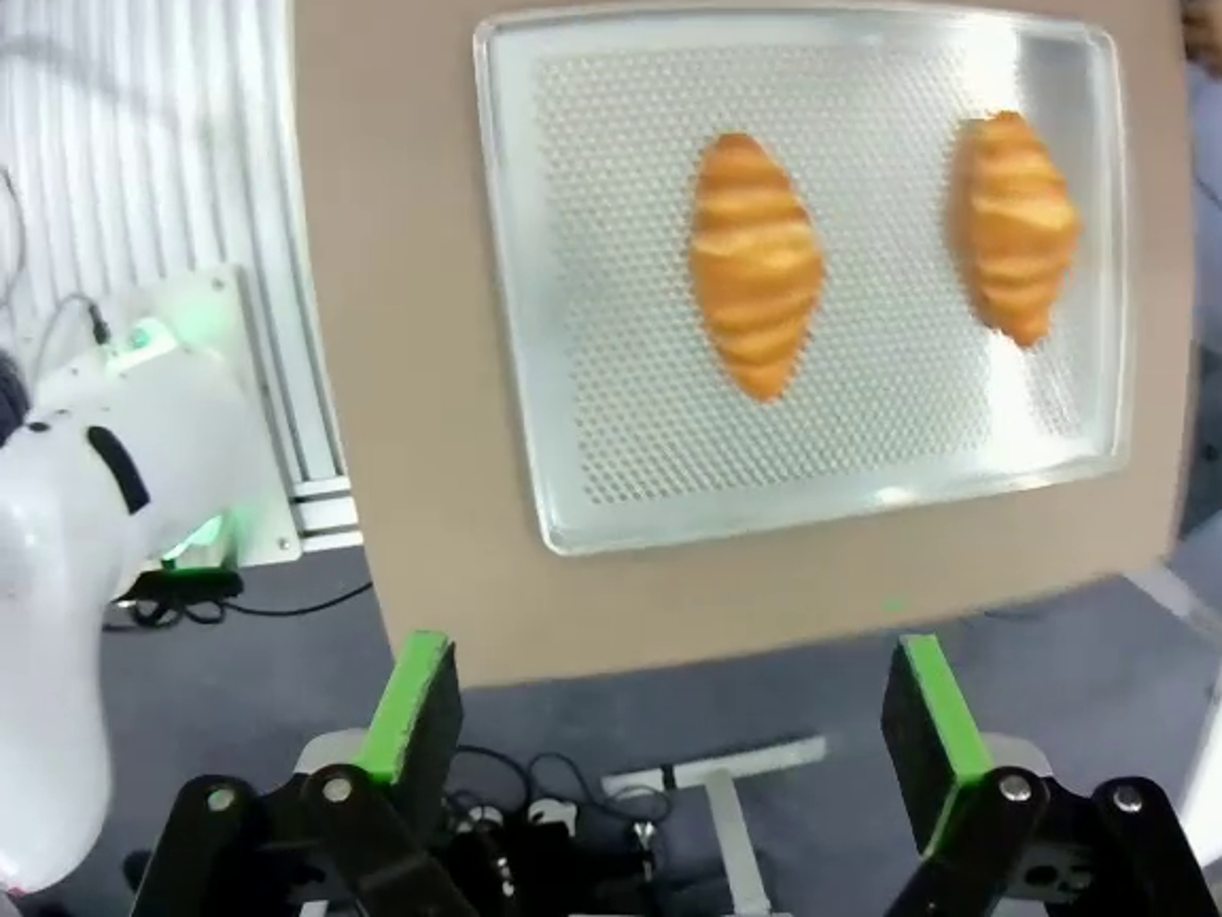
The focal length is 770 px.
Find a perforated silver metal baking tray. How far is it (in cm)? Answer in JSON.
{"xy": [913, 406], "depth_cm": 47.1}
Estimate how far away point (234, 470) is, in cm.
51.6
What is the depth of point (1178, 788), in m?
1.977
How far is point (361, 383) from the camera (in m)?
0.419
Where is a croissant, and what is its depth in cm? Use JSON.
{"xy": [756, 260], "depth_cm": 38.6}
